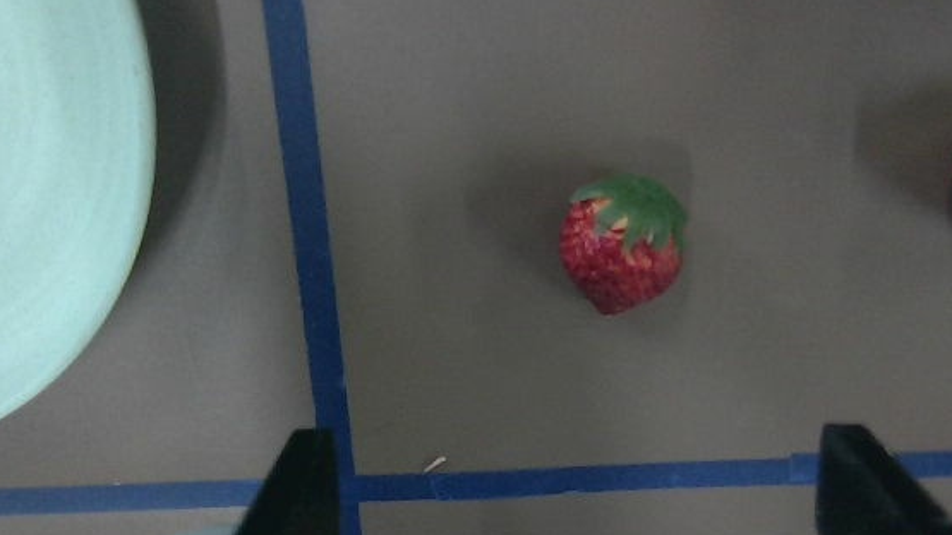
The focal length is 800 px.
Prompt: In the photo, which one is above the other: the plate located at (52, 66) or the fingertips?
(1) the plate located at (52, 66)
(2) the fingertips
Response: (1) the plate located at (52, 66)

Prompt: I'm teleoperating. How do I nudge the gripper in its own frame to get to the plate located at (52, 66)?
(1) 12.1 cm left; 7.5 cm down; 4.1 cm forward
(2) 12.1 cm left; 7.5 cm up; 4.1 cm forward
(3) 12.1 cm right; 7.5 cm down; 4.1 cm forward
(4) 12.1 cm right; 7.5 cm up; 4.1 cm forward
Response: (2) 12.1 cm left; 7.5 cm up; 4.1 cm forward

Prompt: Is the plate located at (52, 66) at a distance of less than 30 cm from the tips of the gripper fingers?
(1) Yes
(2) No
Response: (1) Yes

